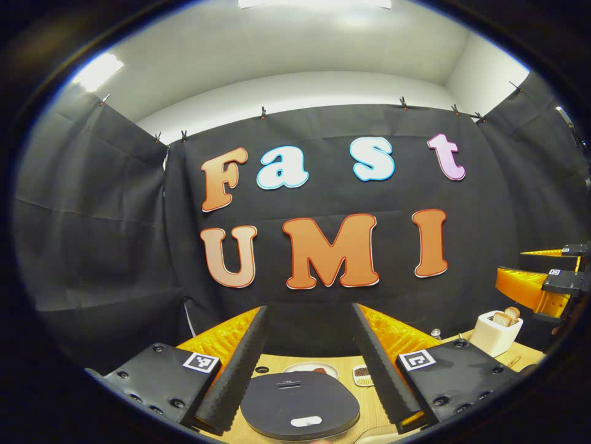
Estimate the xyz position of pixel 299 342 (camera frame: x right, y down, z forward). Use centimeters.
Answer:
(1.1, 60.7, 72.3)

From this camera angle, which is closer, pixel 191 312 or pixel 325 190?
pixel 325 190

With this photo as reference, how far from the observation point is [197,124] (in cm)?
109.1

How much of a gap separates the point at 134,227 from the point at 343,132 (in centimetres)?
112.1

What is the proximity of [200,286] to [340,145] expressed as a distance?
1.058m

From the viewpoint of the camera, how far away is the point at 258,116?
0.954 m

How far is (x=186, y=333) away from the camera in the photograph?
825mm

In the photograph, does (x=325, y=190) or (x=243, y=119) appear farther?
(x=243, y=119)

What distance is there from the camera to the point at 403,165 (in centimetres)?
72.3

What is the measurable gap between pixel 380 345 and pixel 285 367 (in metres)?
0.804

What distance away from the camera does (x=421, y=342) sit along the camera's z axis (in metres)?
0.074

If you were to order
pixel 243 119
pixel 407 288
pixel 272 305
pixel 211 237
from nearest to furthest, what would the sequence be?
pixel 407 288 → pixel 272 305 → pixel 211 237 → pixel 243 119

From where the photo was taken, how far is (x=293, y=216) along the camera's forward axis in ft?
2.592

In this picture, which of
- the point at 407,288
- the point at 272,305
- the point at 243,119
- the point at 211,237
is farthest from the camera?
the point at 243,119

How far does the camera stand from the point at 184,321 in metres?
0.848

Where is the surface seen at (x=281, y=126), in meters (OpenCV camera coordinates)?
(-0.076, -0.561, 0.904)

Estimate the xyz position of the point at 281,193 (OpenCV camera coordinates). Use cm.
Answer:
(-6.2, -13.8, 82.3)

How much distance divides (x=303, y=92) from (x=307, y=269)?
1.191 meters

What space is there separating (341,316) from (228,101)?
1622 mm

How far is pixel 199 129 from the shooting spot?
1064 millimetres

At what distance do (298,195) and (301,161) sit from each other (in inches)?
7.28

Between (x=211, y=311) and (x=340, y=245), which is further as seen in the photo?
(x=211, y=311)

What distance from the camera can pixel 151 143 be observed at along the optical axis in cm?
89.4
